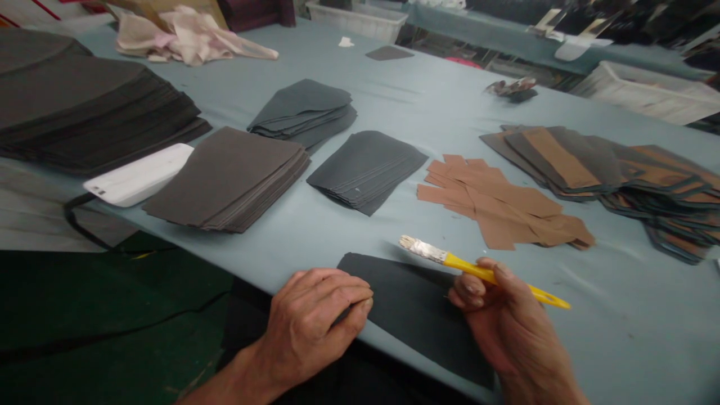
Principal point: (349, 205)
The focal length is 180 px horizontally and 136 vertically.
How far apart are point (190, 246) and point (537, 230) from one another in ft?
1.770

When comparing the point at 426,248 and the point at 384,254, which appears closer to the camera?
the point at 426,248

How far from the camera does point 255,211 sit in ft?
0.837

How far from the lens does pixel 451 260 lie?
0.696ft

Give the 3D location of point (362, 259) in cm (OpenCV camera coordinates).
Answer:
(1.9, 10.2, 25.2)

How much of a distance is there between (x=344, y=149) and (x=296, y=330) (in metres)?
0.366

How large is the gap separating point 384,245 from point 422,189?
163mm

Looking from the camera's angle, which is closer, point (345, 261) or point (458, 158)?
point (345, 261)

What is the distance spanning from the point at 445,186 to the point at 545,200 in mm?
199

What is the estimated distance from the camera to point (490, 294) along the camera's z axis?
0.672ft

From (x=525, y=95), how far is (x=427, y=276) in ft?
2.849

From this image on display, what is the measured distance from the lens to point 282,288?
20.2 cm

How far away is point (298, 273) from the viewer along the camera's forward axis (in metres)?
0.216

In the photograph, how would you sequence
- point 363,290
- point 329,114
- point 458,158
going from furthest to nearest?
1. point 458,158
2. point 329,114
3. point 363,290

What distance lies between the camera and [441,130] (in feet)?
1.549

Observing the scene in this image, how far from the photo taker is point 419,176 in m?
0.355

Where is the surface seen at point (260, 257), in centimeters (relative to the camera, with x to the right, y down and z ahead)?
(-11.8, 9.2, 23.8)

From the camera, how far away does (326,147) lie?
0.370m

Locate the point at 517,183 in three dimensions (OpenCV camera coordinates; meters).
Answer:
(0.364, -0.063, 0.385)

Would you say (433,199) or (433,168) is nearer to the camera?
(433,199)

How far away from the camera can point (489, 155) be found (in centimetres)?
42.6

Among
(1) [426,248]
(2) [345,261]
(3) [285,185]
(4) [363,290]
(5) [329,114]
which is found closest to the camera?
(4) [363,290]

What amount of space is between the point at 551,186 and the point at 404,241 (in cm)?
40.4
